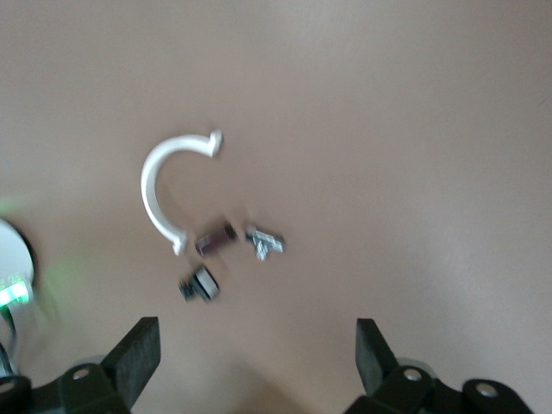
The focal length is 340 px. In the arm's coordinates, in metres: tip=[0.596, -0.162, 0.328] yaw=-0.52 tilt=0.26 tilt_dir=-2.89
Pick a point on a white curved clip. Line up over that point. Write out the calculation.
White curved clip: at (149, 183)
Going straight down, the gripper lands at: (314, 192)
Offset right in the picture ≈ -0.252 m
Offset up in the picture ≈ 0.011 m
Picture right, in the arm's axes = (cos(yaw), sin(yaw)) = (cos(-0.52), sin(-0.52)) = (0.868, -0.497)
Picture up, in the arm's axes = (-sin(yaw), cos(yaw)) = (0.497, 0.868)
Move = offset right × picture right + offset up × picture up = -0.252 × (0.868, -0.497) + 0.011 × (0.497, 0.868) = (-0.213, 0.135) m
Target = tip + move = (0.596, -0.162) + (-0.213, 0.135) = (0.383, -0.027) m
Length of the move = √((-0.213)² + 0.135²) = 0.252 m
Lined up before the move (within 0.02 m)? 0.252 ≥ 0.02, so no
